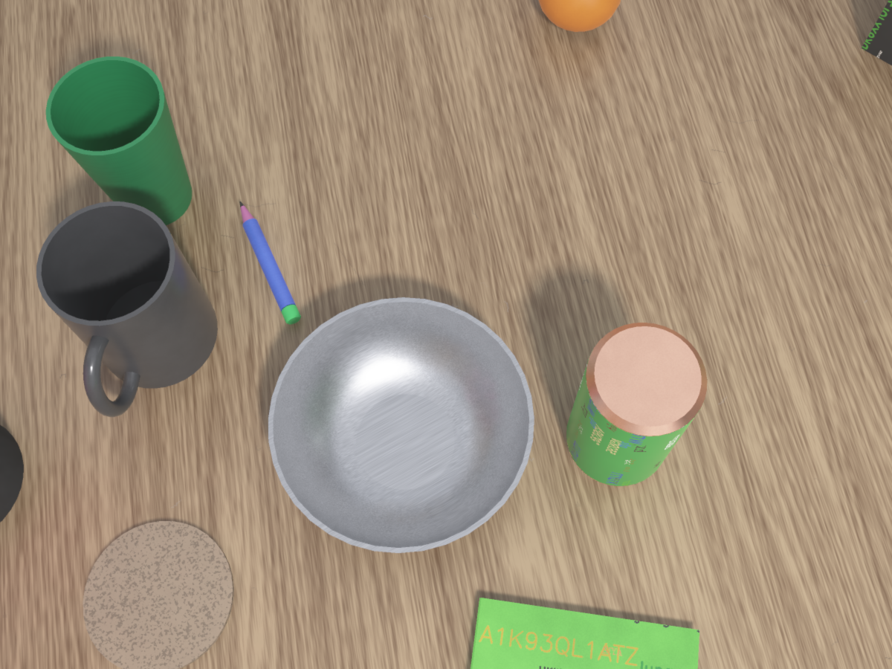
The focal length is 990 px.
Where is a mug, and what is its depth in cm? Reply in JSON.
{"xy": [114, 282], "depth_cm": 67.6}
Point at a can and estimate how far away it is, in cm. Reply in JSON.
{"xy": [634, 403], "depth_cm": 53.5}
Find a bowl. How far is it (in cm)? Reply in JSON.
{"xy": [401, 425], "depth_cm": 65.5}
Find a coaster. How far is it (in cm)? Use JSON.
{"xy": [158, 597], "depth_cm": 61.6}
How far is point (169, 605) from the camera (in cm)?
61.4
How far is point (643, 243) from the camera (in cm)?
70.8
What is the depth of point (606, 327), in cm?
68.4
